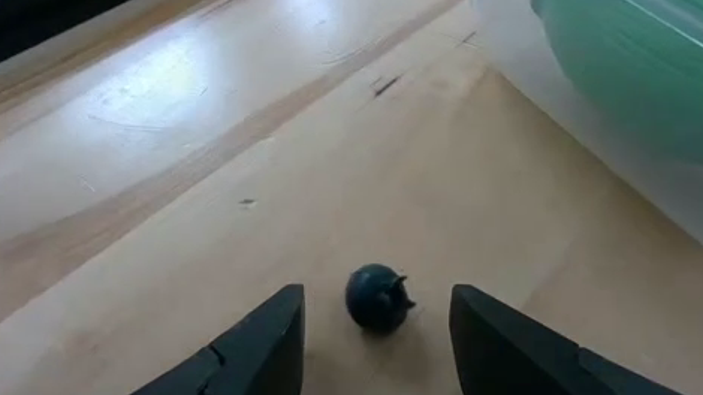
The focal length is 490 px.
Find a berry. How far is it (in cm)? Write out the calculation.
Pixel: (376, 296)
Endpoints: (348, 280), (406, 315)
Span in pixels = √((406 − 348)² + (315 − 280)²) = 68 px
Real span ≈ 1.6 cm
Distance from the camera = focal length × real span / span in pixels = 490 × 1.6 / 68 = 11.5 cm
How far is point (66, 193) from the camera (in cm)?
14.0
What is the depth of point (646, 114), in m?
0.123
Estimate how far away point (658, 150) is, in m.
0.131
